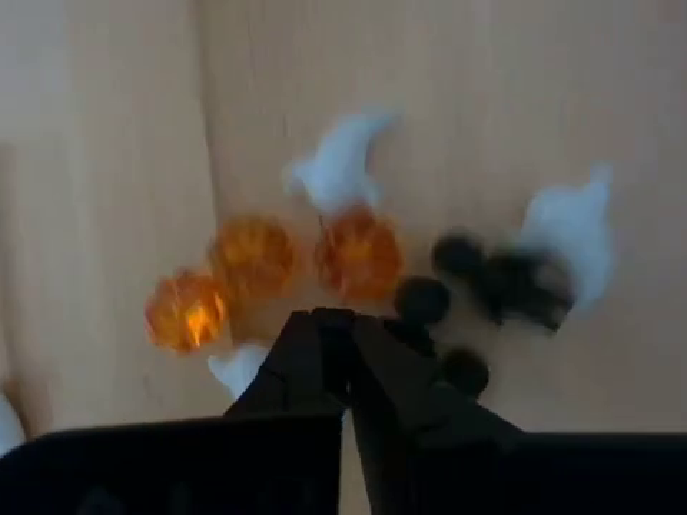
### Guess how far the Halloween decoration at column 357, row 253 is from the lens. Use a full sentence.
From the lens, the Halloween decoration at column 357, row 253 is about 11.8 centimetres away.

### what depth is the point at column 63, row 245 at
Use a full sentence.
The depth of the point at column 63, row 245 is 14.1 centimetres.

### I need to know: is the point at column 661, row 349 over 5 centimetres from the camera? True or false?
True

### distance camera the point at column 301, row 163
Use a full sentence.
The distance between the lens and the point at column 301, row 163 is 13.1 centimetres.

